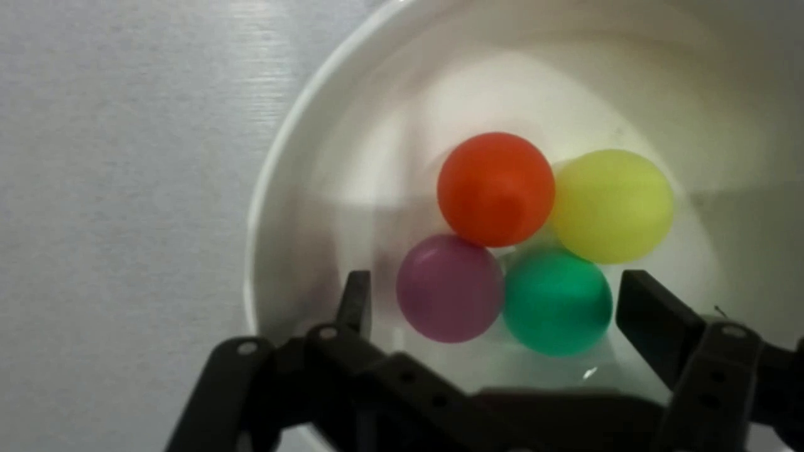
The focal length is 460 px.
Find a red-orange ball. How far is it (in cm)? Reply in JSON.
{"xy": [497, 189], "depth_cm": 14.5}
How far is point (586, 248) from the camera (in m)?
0.155
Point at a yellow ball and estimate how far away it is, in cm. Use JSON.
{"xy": [612, 207], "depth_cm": 14.9}
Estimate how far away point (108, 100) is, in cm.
18.1
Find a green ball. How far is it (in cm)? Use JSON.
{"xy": [558, 302], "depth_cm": 15.9}
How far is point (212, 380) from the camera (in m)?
0.097
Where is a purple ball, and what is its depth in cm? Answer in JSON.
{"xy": [449, 288], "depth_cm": 16.3}
